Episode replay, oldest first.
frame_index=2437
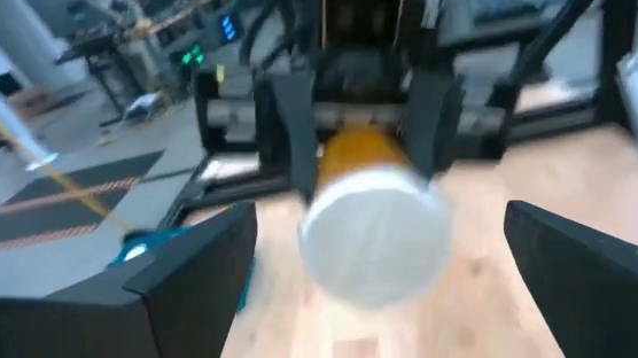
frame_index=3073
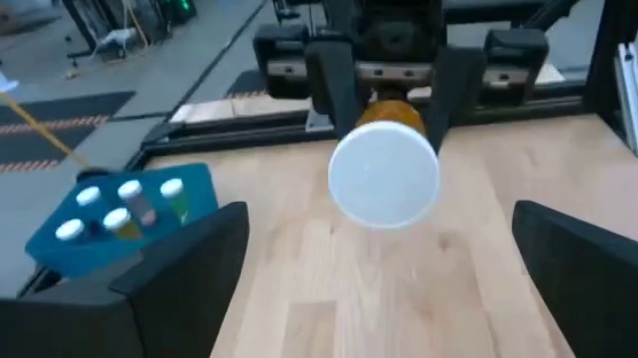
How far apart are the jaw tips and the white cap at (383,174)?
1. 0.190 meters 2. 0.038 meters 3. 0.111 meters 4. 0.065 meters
2. 0.038 meters
